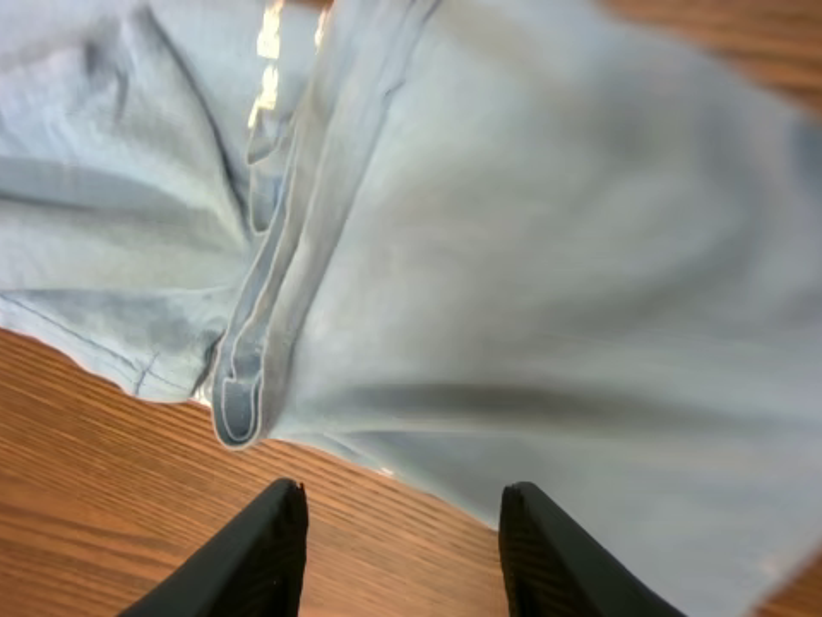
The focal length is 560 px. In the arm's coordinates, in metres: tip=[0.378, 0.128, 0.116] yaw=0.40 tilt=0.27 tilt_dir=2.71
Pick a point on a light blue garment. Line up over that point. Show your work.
Light blue garment: at (564, 275)
Going straight down, the gripper lands at: (461, 326)
Error right in the picture: about 0.036 m
Error up in the picture: about 0.022 m
Picture right, in the arm's axes = (cos(yaw), sin(yaw)) = (cos(0.40), sin(0.40)) = (0.921, 0.389)
Picture up, in the arm's axes = (-sin(yaw), cos(yaw)) = (-0.389, 0.921)
Move = error right * picture right + error up * picture up = 0.036 * (0.921, 0.389) + 0.022 * (-0.389, 0.921) = (0.025, 0.034) m
New position = tip + move = (0.378, 0.128) + (0.025, 0.034) = (0.403, 0.162) m
Distance to move = sqrt(0.025^2 + 0.034^2) = 0.042 m
Lined up before the move (within 0.02 m)? 0.042 >= 0.02, so no
